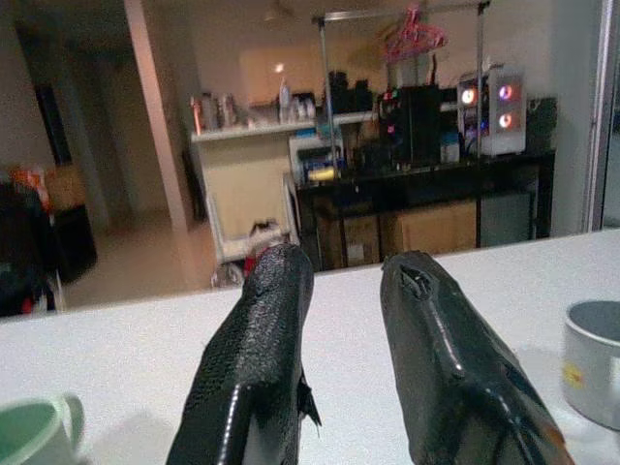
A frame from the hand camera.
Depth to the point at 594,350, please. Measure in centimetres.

33cm, roughly.

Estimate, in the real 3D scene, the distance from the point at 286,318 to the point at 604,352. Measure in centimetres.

Approximately 36cm.

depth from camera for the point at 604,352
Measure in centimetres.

32cm, roughly.

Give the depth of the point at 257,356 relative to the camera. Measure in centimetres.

Somewhere near 6cm.

